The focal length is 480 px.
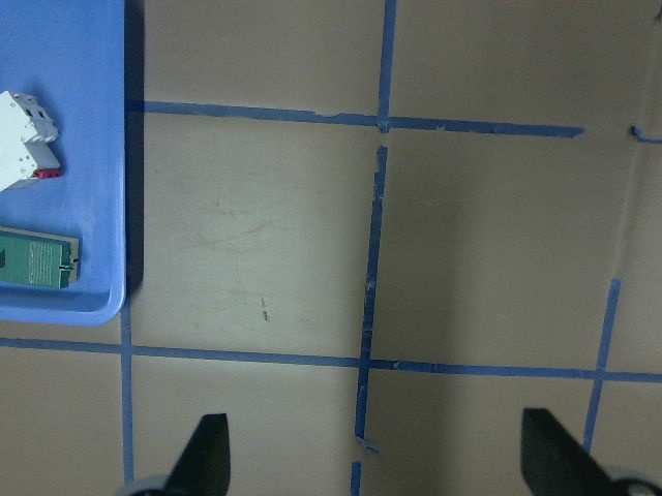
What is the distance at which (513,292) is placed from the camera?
0.471 metres

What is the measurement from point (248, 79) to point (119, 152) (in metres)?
0.131

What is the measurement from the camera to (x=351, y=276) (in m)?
0.467

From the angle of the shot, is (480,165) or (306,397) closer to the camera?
(480,165)

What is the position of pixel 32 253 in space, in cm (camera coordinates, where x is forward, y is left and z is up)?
(42.9, 27.3, -0.6)

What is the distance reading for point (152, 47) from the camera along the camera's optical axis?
42.4cm

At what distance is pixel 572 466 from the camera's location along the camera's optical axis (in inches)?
4.45

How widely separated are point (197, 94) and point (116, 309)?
0.689 feet

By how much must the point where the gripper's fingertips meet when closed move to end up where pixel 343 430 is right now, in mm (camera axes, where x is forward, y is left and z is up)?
(339, 3, -133)

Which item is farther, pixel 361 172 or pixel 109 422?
pixel 109 422

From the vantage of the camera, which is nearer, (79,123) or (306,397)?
(79,123)

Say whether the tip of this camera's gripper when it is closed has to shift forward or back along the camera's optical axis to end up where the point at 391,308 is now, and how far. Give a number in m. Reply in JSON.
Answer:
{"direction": "forward", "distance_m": 0.313}

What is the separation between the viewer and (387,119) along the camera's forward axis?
17.24 inches

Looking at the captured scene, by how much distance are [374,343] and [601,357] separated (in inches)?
9.10

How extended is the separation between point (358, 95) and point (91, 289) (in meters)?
0.315

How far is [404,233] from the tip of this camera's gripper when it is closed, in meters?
0.312

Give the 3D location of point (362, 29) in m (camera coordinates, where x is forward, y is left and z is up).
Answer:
(0.423, -0.024, 0.193)

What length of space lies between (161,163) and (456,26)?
0.965 feet

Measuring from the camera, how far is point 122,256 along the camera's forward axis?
1.425 ft

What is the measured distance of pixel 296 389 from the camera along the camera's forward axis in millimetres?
490

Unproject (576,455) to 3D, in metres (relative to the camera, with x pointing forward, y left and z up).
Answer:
(0.115, -0.058, -0.050)

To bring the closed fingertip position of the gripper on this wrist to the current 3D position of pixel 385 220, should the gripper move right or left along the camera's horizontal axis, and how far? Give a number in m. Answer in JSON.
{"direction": "right", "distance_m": 0.036}

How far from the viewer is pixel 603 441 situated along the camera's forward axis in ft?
1.653

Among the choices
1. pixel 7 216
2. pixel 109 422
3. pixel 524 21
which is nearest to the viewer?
pixel 524 21

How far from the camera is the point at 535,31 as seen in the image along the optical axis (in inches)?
16.68

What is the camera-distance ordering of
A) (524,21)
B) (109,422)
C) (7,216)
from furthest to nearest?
(109,422)
(7,216)
(524,21)

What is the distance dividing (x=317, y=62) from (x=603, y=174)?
11.27 inches
